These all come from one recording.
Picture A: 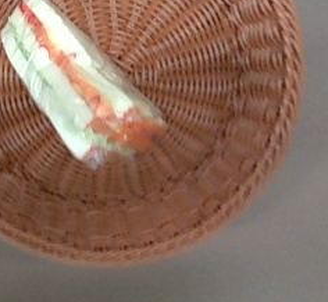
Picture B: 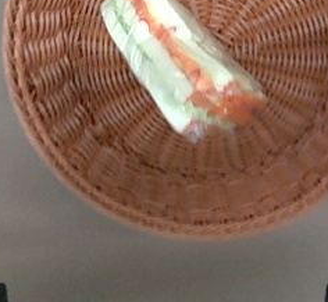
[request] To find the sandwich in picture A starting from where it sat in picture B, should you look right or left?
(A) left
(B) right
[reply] (A)
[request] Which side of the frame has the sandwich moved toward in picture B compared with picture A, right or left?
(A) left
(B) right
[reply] (B)
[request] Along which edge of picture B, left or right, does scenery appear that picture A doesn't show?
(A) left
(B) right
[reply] (A)
